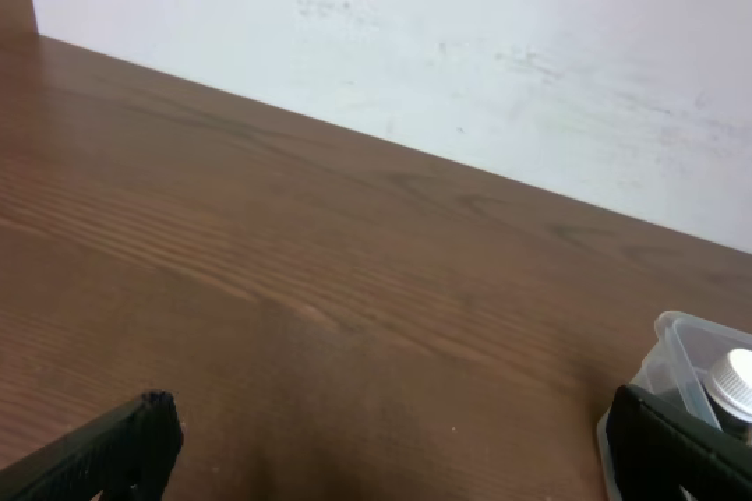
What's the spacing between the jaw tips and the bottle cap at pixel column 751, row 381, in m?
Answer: 0.211m
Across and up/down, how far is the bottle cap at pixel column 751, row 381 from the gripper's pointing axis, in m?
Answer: right: 0.174m and down: 0.076m
